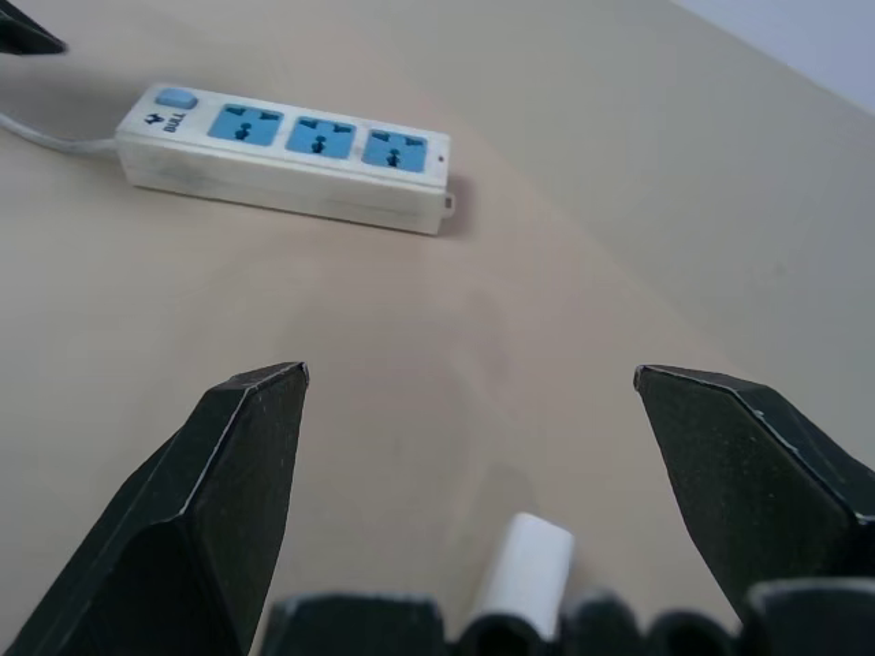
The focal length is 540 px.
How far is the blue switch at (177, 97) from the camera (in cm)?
29.7
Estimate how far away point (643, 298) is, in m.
0.317
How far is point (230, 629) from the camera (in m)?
0.064
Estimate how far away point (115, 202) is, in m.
0.290
